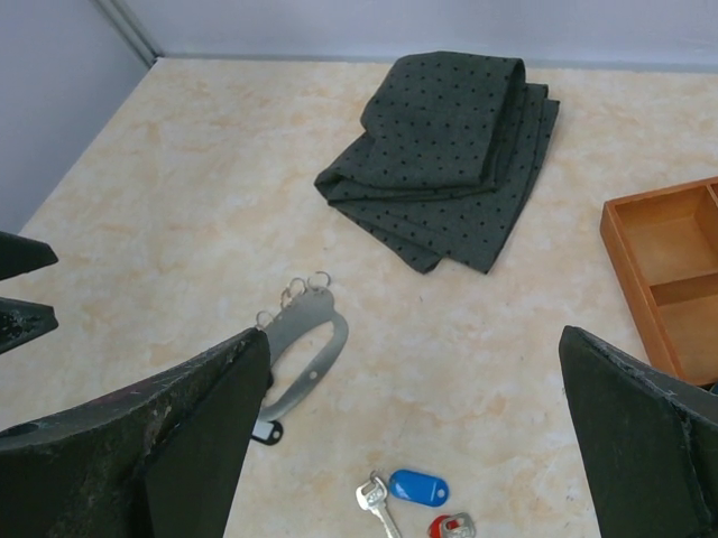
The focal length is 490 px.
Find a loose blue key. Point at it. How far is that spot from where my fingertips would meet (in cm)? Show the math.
Where the fingertips would meet: at (414, 339), depth: about 14.9 cm
Loose blue key: at (417, 488), depth: about 38.2 cm
Ahead = object depth - fingertip depth = 38.2 - 14.9 = 23.3 cm
Right of the fingertips: about -0.4 cm
Down from the fingertips: about 15.0 cm
Straight-line distance = sqrt(ahead^2 + right^2 + down^2) = sqrt(23.3^2 + (-0.4)^2 + 15.0^2) = 27.7 cm
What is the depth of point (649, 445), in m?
0.09
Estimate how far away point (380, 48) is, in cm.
68.5
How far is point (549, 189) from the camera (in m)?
0.51
